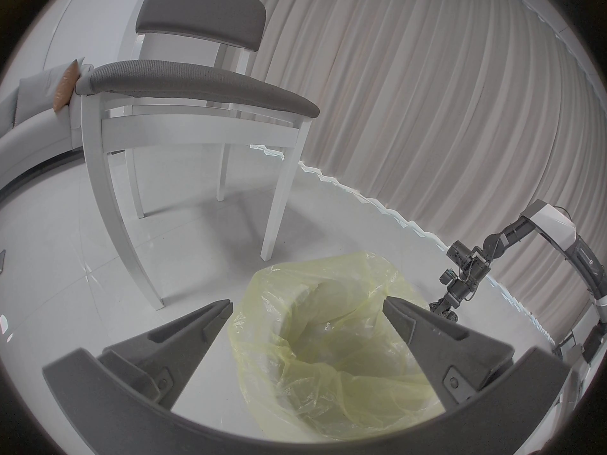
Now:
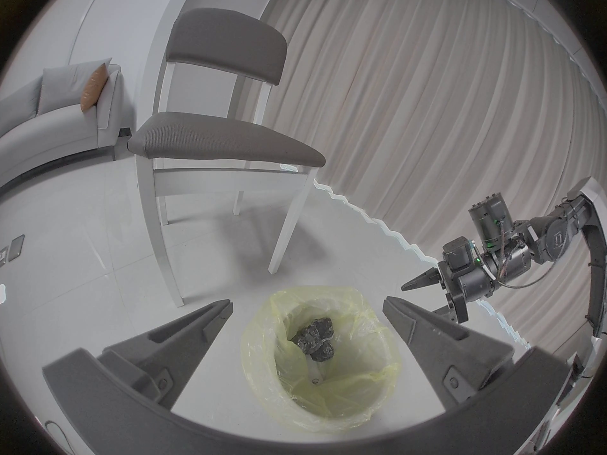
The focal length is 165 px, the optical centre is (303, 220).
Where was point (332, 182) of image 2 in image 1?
[320, 163]
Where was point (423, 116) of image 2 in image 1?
[410, 89]
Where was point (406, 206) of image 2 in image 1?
[400, 182]
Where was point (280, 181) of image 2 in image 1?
[267, 135]
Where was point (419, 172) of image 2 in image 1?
[410, 146]
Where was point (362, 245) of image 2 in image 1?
[360, 224]
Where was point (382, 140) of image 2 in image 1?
[370, 115]
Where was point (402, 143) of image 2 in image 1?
[391, 118]
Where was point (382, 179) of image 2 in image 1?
[373, 156]
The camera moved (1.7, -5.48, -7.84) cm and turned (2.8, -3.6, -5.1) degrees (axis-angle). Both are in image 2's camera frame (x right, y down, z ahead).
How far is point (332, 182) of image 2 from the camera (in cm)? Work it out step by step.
Match in image 1: (320, 163)
Lens distortion: small
Without the rotation = (320, 163) rotated by (-2.8, 3.6, 5.1) degrees = (335, 174)
Parallax in y = 174 − 182 = -8 px, too small to triangulate
Depth by eye ≈ 148.4 cm
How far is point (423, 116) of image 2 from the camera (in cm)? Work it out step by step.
Match in image 1: (410, 89)
Lens distortion: too large to triangulate
Depth by eye ≈ 89.2 cm
